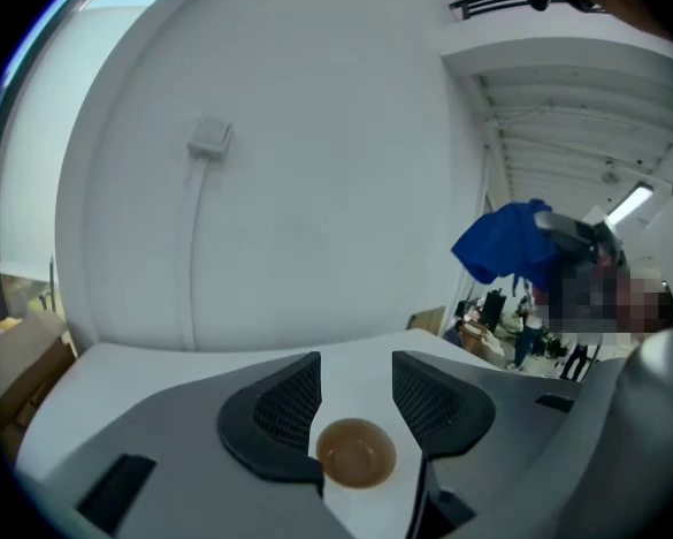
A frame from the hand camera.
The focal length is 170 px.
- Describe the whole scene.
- A gripper with two dark, textured fingers points down at a white surface with a round brown object on it. A plain white wall stands behind, with a small box and a strip running down from it. On the right, something blue is held up in front of a cluttered room with a white ceiling and a bright light.
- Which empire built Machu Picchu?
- The Inca Empire
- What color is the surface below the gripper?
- The surface below the gripper is white.
- the depth at the spot at pixel (316, 224)? Measure in cm. Return JSON.
- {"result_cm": 51.5}
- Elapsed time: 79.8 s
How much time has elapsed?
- The elapsed time is 79.8 s.
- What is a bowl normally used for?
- A bowl is normally used for holding food or liquids.
- I need to know which of the spot at pixel (463, 186) and the spot at pixel (244, 286) is farther from the camera. Return JSON.
- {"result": "spot at pixel (463, 186)"}
- Give me the depth of the spot at pixel (275, 205). Measure in cm. Return JSON.
- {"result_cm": 43.5}
- Which sits further from the lens, the spot at pixel (344, 236) or the bunched blue cloth at (505, 242)? Return JSON.
- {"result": "spot at pixel (344, 236)"}
